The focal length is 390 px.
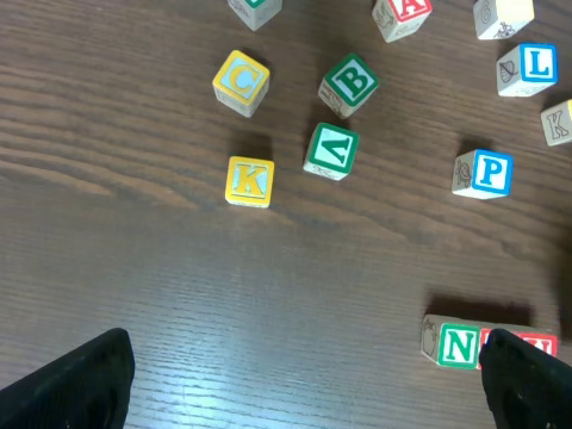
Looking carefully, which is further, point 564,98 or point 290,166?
point 564,98

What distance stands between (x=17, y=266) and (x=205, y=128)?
16.3 centimetres

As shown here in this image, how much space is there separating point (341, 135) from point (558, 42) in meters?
0.220

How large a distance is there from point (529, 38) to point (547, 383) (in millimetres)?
343

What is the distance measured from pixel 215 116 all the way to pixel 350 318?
0.183 metres

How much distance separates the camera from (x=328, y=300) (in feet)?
0.953

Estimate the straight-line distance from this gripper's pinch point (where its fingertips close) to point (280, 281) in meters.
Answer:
0.194

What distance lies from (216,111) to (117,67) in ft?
0.257

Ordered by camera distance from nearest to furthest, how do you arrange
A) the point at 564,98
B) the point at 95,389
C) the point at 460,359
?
the point at 95,389, the point at 460,359, the point at 564,98

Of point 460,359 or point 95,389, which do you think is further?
point 460,359

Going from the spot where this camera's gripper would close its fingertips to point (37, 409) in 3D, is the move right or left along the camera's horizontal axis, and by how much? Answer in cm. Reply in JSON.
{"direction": "left", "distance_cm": 4.4}

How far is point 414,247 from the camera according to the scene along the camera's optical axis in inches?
11.71

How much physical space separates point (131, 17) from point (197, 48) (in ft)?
0.173

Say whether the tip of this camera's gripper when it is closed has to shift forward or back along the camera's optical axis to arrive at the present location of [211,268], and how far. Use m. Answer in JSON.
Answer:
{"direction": "forward", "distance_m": 0.190}

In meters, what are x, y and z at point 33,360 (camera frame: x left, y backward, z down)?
(0.174, -0.274, 0.101)

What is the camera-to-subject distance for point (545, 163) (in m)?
0.309

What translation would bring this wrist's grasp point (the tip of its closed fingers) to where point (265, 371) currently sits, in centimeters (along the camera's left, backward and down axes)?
(1.9, -18.9, 8.1)

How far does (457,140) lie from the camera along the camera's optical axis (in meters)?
0.305

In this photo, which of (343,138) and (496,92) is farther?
(496,92)

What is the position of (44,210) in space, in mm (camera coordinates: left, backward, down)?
(170, -280, -3)

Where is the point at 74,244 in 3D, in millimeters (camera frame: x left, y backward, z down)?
(150, -280, 22)

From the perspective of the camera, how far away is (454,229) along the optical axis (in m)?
0.300

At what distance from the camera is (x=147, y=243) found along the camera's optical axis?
0.930 ft

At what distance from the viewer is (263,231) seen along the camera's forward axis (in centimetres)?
29.0

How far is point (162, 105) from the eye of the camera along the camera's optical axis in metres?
0.290

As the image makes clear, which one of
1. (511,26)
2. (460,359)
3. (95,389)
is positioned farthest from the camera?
(511,26)

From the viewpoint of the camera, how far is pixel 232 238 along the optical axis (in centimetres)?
28.8
